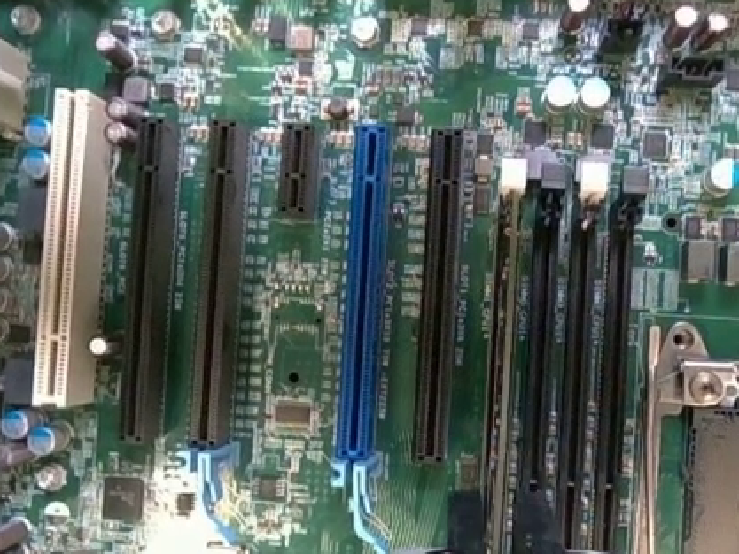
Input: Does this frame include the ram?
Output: yes
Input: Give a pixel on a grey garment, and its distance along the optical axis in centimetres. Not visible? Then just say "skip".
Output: skip
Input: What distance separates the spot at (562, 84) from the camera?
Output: 18.5 centimeters
